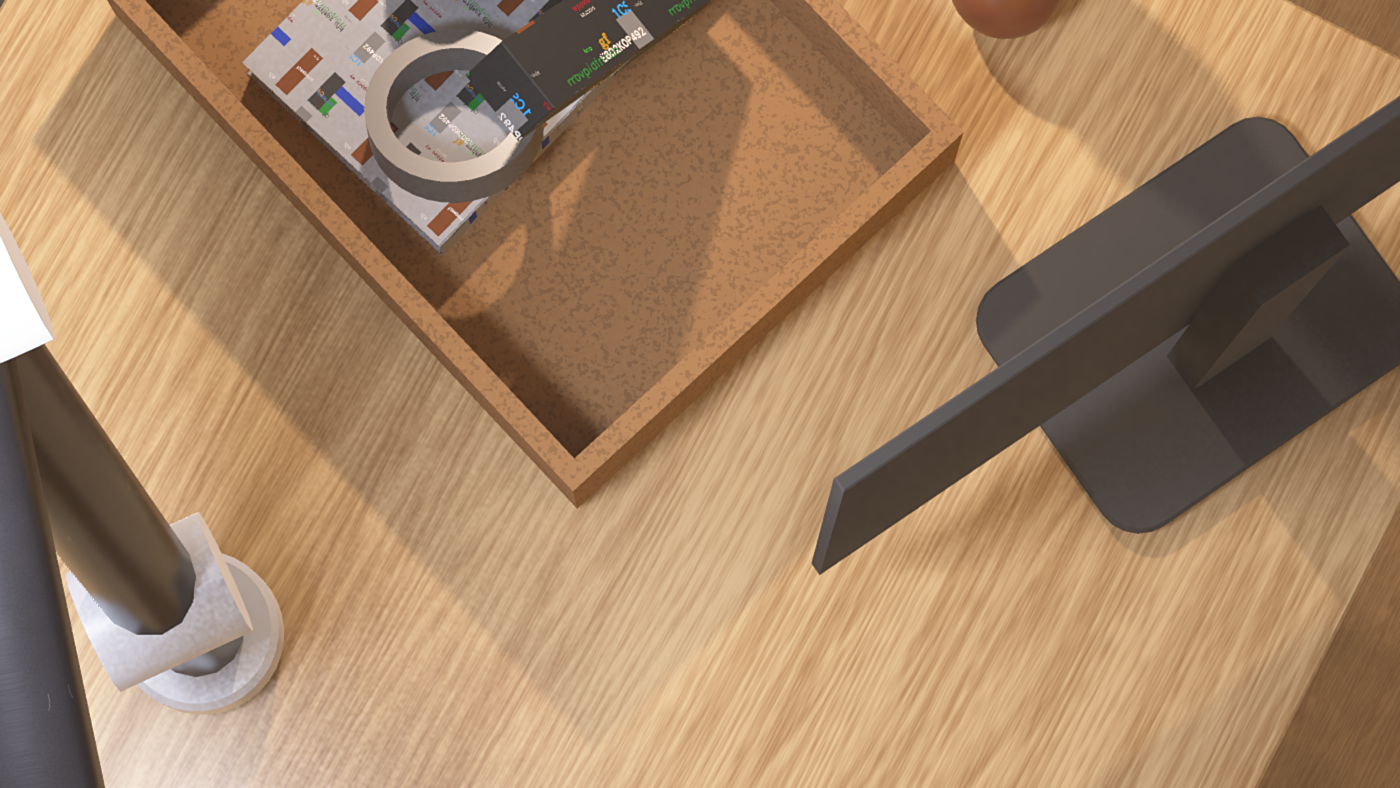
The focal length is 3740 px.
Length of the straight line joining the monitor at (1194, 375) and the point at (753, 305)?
roughly 25 cm

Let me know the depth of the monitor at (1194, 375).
Close to 212 cm.

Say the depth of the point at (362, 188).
About 218 cm.

